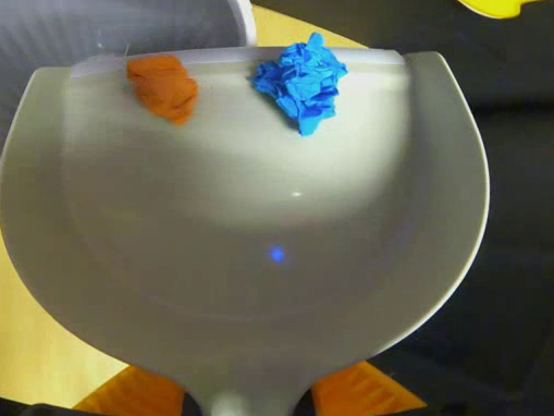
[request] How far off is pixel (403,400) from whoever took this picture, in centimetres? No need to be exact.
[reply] I'd estimate 9 cm.
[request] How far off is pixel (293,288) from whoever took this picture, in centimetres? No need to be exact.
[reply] I'd estimate 15 cm.
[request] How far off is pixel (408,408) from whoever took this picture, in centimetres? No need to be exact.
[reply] I'd estimate 8 cm.
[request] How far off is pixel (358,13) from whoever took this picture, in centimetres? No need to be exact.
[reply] I'd estimate 41 cm.
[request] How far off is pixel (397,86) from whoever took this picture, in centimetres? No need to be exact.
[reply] I'd estimate 17 cm.
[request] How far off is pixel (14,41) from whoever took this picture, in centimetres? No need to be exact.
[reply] I'd estimate 20 cm.
